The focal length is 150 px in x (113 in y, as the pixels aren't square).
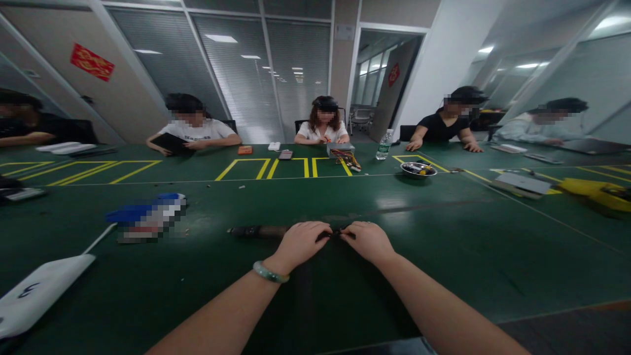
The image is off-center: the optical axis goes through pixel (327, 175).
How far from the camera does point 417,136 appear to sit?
1.243 meters

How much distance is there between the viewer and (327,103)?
1.113m

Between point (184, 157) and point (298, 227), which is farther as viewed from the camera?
point (184, 157)

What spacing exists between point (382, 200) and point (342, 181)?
0.684 feet

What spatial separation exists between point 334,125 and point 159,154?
1.220 m

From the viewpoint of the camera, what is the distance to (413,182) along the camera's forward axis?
0.715m

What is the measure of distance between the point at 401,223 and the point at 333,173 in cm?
41.7

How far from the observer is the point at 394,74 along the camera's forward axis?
2.552m

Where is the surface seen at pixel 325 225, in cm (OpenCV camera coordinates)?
(-0.4, 16.8, 38.9)

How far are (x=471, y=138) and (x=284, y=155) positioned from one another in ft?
4.918

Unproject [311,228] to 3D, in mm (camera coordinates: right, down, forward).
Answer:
(-36, 164, 363)

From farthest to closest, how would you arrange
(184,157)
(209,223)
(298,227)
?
(184,157) → (209,223) → (298,227)

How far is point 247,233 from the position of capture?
38.8cm

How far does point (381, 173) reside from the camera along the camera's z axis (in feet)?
2.562

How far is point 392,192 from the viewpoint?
63.1 cm

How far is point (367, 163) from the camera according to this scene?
90.1 centimetres

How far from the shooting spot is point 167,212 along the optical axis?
18.33 inches

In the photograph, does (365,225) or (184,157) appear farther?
(184,157)

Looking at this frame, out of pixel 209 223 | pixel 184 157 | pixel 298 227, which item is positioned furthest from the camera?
pixel 184 157

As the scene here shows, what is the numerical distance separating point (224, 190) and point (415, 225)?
0.692 m

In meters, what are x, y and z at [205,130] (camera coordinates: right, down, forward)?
(-0.960, -0.486, 1.209)

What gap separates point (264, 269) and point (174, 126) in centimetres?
154.9
